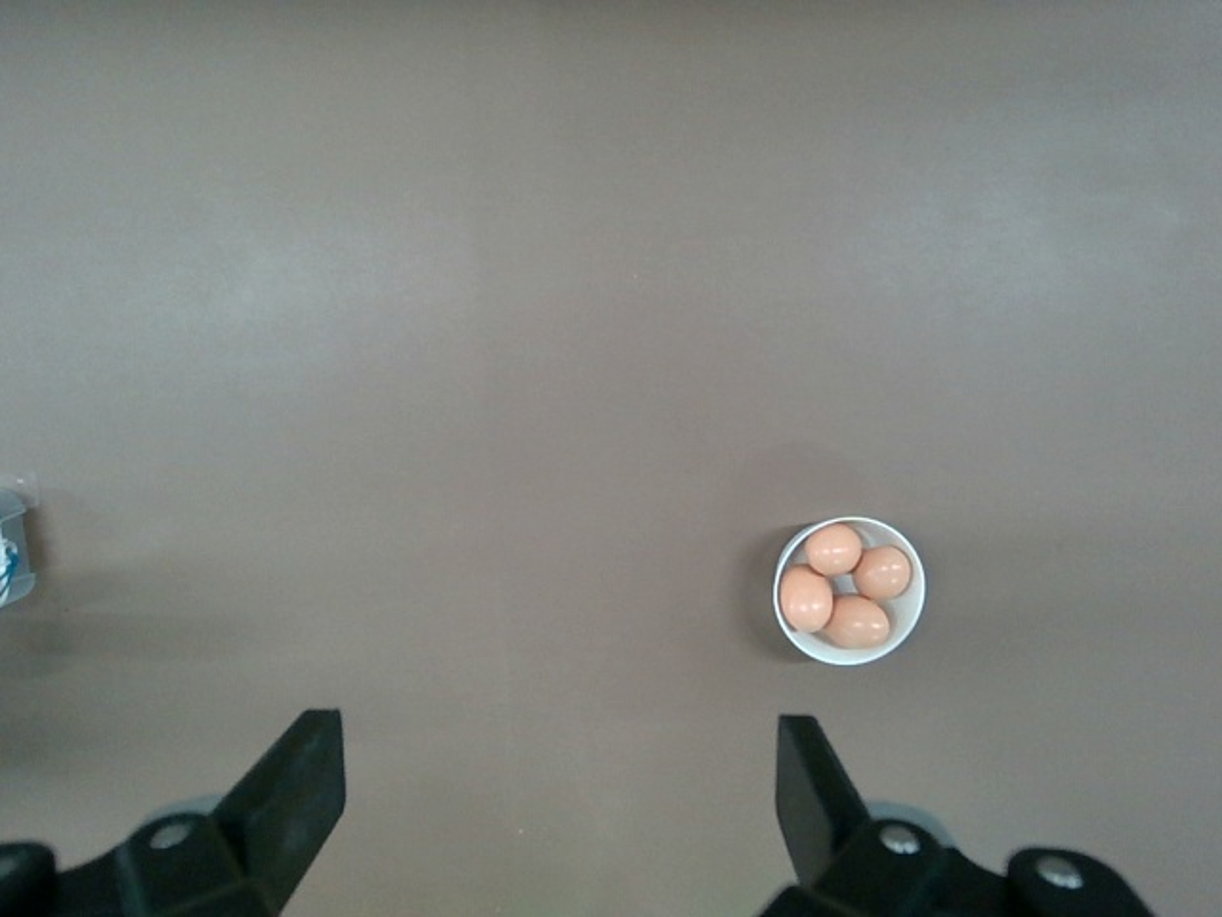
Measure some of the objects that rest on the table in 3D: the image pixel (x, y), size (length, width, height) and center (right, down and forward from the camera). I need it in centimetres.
white bowl: [905, 612]; [11.9, 11.2, 4.2]; [18.9, 10.2, 59.3] cm

